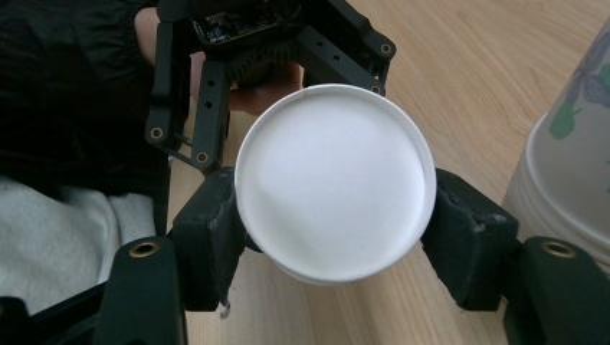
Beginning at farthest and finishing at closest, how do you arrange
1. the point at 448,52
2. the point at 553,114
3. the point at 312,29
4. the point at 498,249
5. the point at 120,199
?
the point at 120,199 → the point at 448,52 → the point at 312,29 → the point at 553,114 → the point at 498,249

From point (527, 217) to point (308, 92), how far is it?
0.100 m

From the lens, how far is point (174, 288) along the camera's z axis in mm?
58

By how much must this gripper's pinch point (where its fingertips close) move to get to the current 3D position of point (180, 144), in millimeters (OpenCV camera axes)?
(-69, -20, 39)

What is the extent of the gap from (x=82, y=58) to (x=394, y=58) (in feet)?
0.922

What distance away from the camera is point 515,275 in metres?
0.067

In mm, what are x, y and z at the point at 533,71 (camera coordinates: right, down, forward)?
(195, -86, 264)

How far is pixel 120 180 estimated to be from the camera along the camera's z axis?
0.363 metres

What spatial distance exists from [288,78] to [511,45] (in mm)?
228

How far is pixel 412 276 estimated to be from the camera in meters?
0.201

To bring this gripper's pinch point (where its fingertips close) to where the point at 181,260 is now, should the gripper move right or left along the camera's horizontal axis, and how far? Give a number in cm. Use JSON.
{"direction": "left", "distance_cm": 3.7}

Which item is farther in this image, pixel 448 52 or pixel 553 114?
pixel 448 52

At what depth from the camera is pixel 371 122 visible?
0.088 metres

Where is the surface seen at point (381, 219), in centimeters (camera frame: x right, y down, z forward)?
(2.1, 1.3, 8.3)

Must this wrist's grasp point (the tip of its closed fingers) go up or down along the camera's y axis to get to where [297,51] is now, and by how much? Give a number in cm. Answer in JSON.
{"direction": "up", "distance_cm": 6.7}

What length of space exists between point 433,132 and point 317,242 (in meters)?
0.211

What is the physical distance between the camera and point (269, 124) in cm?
8.8

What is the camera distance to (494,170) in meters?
0.224

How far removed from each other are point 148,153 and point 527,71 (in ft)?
1.461

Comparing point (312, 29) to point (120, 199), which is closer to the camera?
point (312, 29)

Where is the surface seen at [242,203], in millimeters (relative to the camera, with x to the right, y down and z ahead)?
(-16, 8, 82)

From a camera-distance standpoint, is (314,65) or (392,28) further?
(392,28)

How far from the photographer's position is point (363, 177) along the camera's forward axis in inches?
3.37

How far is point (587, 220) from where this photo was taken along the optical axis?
0.312ft

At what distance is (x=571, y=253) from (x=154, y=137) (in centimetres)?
14.9

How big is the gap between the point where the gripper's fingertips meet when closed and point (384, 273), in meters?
0.121

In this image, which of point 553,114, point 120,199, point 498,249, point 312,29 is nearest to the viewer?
point 498,249
